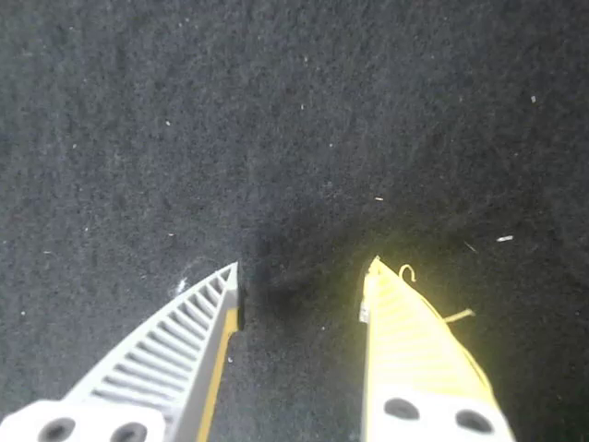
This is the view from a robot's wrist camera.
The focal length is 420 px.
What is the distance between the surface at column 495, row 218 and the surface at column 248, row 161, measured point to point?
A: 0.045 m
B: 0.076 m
B
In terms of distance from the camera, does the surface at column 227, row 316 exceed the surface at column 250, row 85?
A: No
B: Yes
A
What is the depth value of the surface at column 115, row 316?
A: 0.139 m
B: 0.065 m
A
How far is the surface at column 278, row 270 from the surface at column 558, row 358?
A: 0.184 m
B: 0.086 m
B
